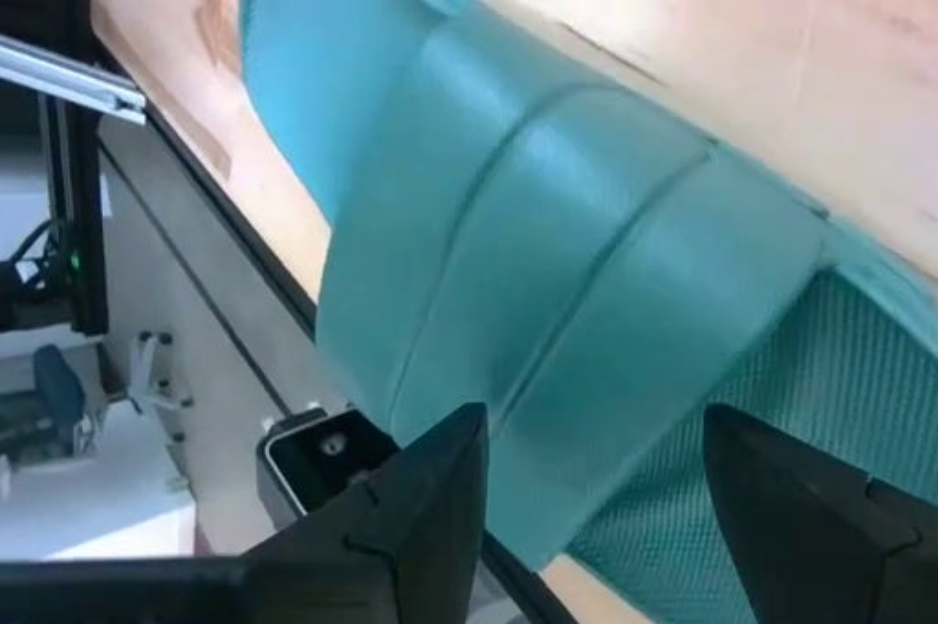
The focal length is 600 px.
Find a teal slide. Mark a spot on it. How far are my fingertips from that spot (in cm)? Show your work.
Where the fingertips would meet: at (612, 425), depth ≈ 10.9 cm
Teal slide: at (590, 280), depth ≈ 9.1 cm
Forward = object depth - fingertip depth = 9.1 - 10.9 = -1.8 cm
Right of the fingertips ≈ -0.5 cm
Down from the fingertips ≈ -2.5 cm
Straight-line distance = sqrt(forward^2 + right^2 + down^2) = sqrt((-1.8)^2 + (-0.5)^2 + (-2.5)^2) = 3.1 cm
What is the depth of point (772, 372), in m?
0.11
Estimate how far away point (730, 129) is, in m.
0.13
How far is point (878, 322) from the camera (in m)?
0.09
